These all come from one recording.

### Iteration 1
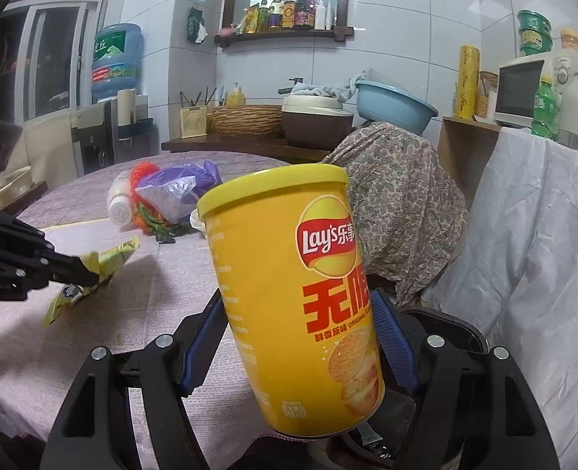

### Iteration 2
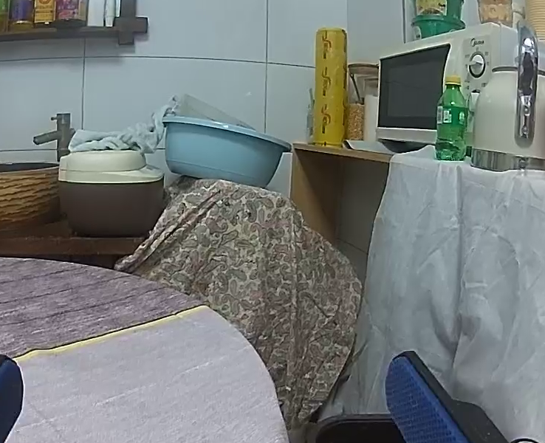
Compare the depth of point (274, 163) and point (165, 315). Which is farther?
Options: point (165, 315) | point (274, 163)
point (274, 163)
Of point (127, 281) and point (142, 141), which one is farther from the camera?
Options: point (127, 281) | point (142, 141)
point (142, 141)
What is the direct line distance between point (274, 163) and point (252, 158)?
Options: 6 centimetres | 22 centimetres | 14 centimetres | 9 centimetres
9 centimetres
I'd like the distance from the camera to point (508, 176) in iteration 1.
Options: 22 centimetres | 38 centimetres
38 centimetres
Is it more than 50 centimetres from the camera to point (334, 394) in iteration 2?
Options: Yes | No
Yes
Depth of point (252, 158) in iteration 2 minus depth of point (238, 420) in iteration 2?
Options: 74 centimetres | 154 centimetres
74 centimetres
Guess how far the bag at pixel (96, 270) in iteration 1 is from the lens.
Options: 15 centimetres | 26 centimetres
15 centimetres
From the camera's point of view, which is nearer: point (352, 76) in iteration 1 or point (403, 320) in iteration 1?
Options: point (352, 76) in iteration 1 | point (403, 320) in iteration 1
point (403, 320) in iteration 1
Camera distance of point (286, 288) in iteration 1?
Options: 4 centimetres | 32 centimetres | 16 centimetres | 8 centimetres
8 centimetres
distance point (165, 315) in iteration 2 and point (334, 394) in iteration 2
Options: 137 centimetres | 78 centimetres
78 centimetres
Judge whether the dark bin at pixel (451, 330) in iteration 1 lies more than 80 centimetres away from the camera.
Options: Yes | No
No
